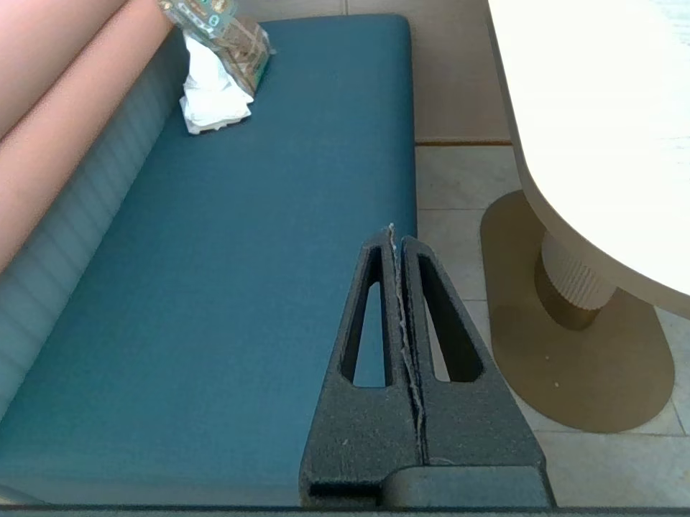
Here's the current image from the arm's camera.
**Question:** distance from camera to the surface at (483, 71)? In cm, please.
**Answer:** 145.7 centimeters

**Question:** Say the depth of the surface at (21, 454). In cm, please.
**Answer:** 59.7 centimeters

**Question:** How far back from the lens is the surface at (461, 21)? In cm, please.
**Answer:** 134.7 centimeters

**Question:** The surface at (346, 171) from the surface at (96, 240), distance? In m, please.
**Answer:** 0.451 meters

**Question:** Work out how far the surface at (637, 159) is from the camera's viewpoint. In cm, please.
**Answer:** 37.5 centimeters

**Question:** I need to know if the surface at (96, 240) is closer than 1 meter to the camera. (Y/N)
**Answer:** Y

